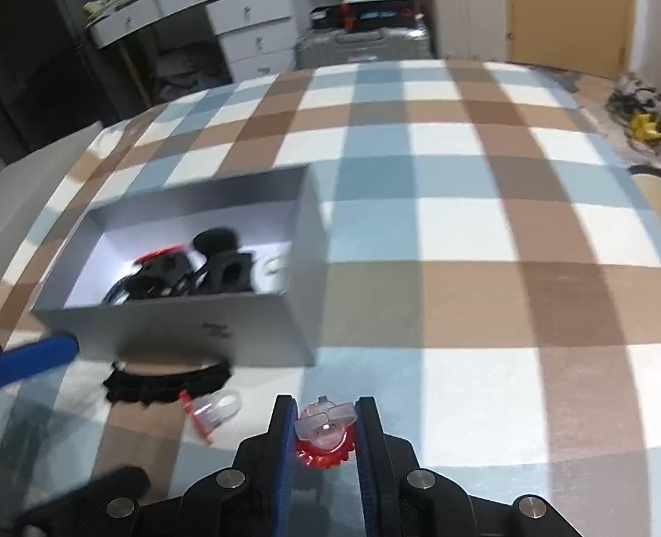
depth of the tabletop seen at [495, 316]
In metres, please. Leave out the unit.
0.192
Not the pixel distance, the real one: how far is pixel [637, 406] from the tabletop seen at [495, 316] in metres? Leave out the unit.
0.102
Please tell me the depth of pixel [295, 206] as seen from the camera. In metres, please. Leave out the unit.
0.232
From the camera, how far is pixel [109, 492] in metres? Leave out the unit.
0.087
Compute the norm of the vector from pixel [495, 291] to pixel [295, 206]. In metres, please. Leave out the unit.
0.134
Estimate the camera's range to pixel [637, 406]. In metres, please. Leave out the unit.
0.136
